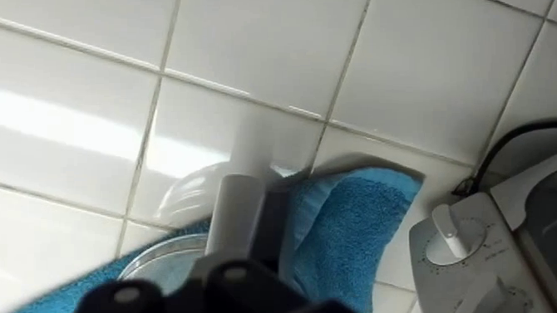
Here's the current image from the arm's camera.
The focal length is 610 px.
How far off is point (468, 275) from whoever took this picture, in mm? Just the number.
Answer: 344
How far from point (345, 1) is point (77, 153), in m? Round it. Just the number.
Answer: 0.21
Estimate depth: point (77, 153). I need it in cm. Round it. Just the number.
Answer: 43
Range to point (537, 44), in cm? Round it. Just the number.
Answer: 38
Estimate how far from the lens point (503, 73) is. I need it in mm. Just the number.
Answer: 387
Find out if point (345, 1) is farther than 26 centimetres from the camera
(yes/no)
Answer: yes
